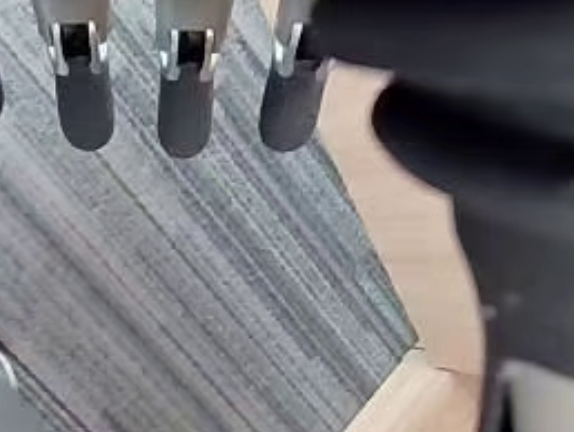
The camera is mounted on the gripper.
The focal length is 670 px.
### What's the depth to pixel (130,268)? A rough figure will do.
Roughly 24 in from the viewpoint.

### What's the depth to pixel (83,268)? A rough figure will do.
Roughly 23 in from the viewpoint.

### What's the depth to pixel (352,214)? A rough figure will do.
Roughly 30 in from the viewpoint.

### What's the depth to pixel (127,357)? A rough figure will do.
Roughly 24 in from the viewpoint.

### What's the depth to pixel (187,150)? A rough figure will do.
Roughly 7 in from the viewpoint.

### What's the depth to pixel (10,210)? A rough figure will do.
Roughly 22 in from the viewpoint.

